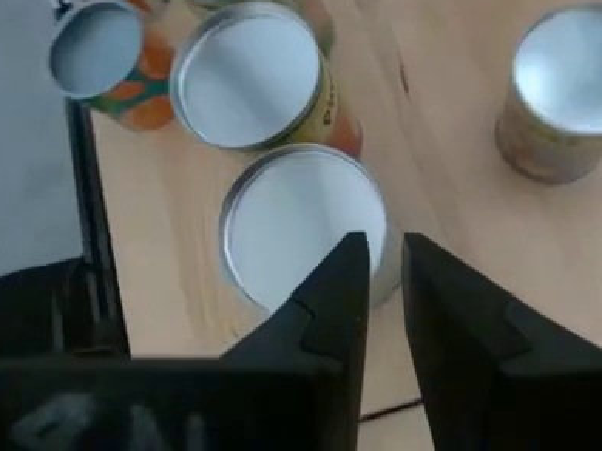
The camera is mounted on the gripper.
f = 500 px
Query: Suppose the camera faces due south. Is the pineapple-labelled can at (111,57) on the east or west side of the white-topped can at (303,198)?
A: east
B: west
Result: A
Query: In image coordinates where x increases rightward, what sign, positive or negative, does the horizontal displacement from the white-topped can at (303,198) to the pineapple-labelled can at (111,57) have?
A: positive
B: negative
Result: B
